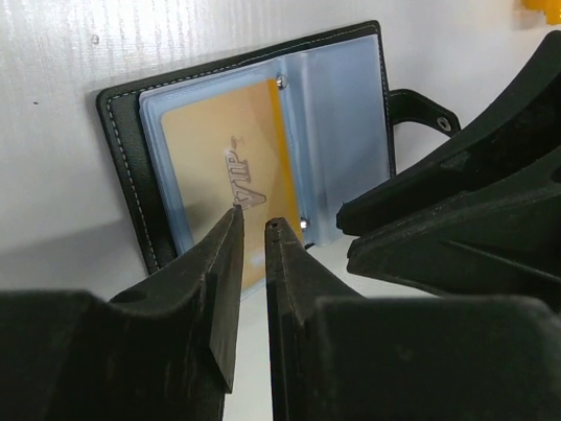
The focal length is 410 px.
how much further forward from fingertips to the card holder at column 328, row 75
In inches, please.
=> 3.1 in in the pointing direction.
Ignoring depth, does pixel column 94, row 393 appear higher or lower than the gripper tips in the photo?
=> In the photo, pixel column 94, row 393 appears lower than the gripper tips.
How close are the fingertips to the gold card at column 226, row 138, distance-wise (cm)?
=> approx 3.6 cm
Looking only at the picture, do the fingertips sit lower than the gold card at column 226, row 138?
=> Yes.
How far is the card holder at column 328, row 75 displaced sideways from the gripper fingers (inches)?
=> That's 1.3 in right.
